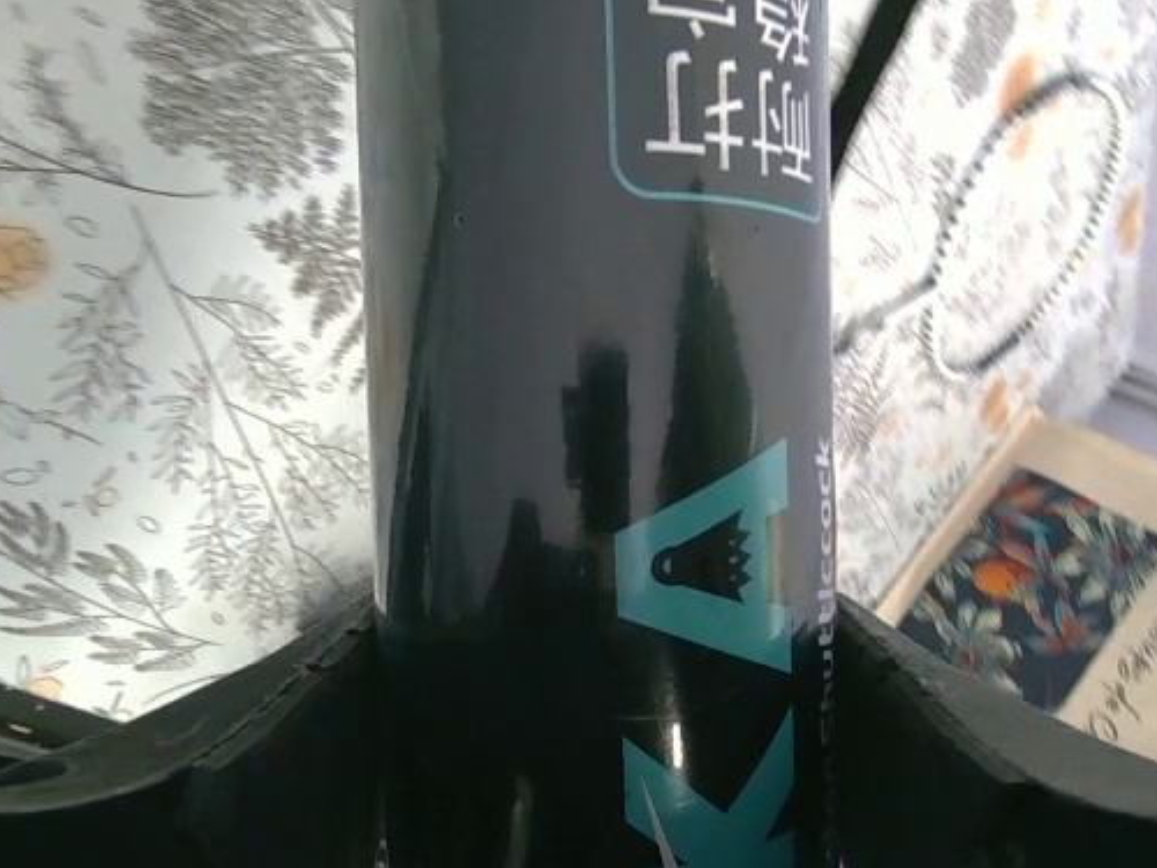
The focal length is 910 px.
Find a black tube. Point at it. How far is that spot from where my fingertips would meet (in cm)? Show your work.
Where the fingertips would meet: at (609, 605), depth ≈ 14.9 cm
Black tube: at (600, 276), depth ≈ 9.7 cm
Forward = object depth - fingertip depth = 9.7 - 14.9 = -5.2 cm
Right of the fingertips ≈ 0.0 cm
Down from the fingertips ≈ -4.2 cm
Straight-line distance = √(forward² + right² + down²) = √((-5.2)² + 0.0² + (-4.2)²) = 6.7 cm
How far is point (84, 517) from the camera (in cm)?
26.0
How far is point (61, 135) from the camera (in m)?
0.214
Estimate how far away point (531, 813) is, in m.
0.101
